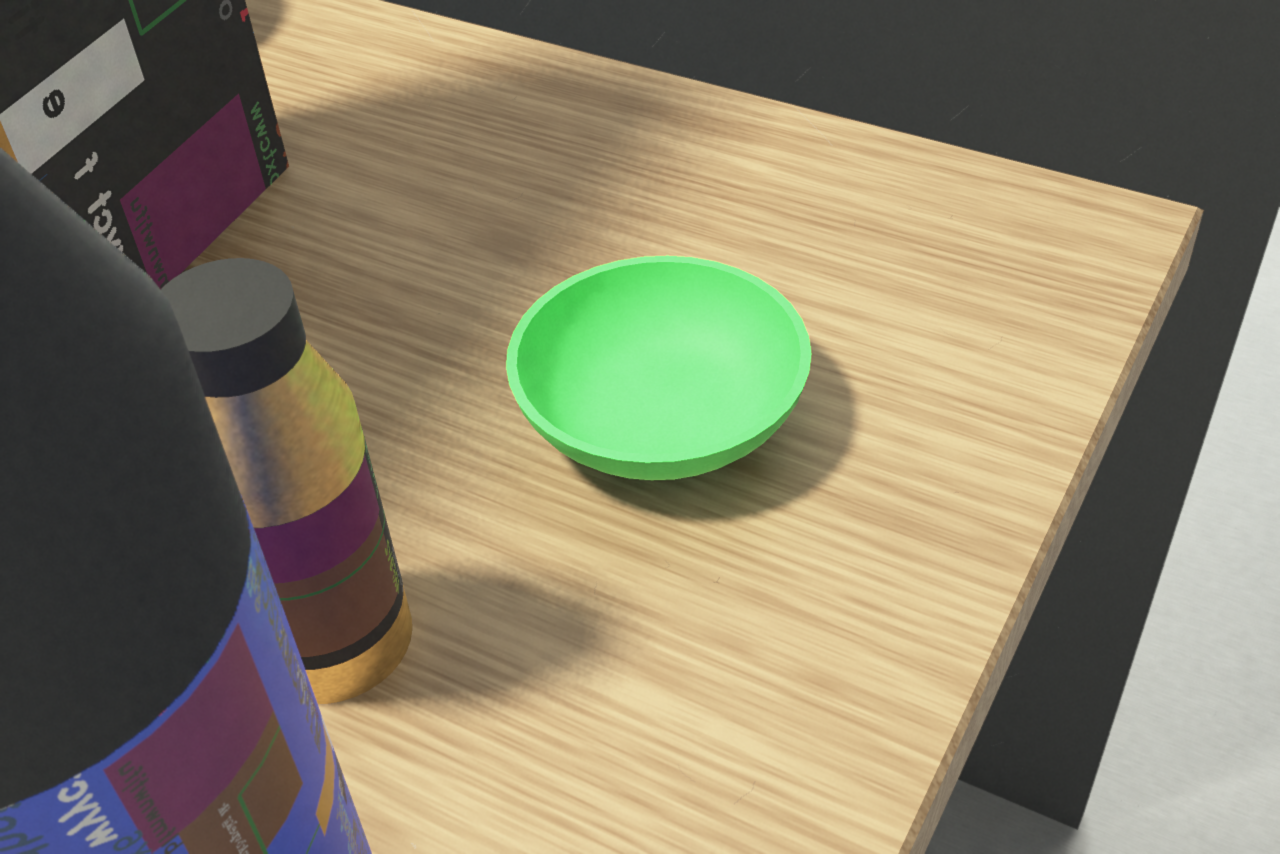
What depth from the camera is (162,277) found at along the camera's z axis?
49.0 cm

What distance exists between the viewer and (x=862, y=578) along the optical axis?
1.287 feet

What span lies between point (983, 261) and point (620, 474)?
0.523ft

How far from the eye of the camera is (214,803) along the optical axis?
21.0 centimetres

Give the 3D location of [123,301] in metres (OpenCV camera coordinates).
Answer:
(-0.064, -0.015, 0.180)

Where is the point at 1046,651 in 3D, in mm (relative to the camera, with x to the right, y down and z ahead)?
(330, 182, 1184)

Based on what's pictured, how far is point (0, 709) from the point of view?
0.567 feet

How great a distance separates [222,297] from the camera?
0.307m

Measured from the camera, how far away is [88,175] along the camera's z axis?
0.446m

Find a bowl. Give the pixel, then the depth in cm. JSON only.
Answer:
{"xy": [659, 366], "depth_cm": 44.9}

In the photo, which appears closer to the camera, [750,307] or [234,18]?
[750,307]

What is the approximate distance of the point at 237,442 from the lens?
0.310m

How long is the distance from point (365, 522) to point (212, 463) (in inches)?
5.84

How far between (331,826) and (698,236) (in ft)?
0.959

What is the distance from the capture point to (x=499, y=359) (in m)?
0.461

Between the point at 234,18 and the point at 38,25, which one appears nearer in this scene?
the point at 38,25

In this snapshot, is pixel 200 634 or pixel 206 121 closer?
pixel 200 634
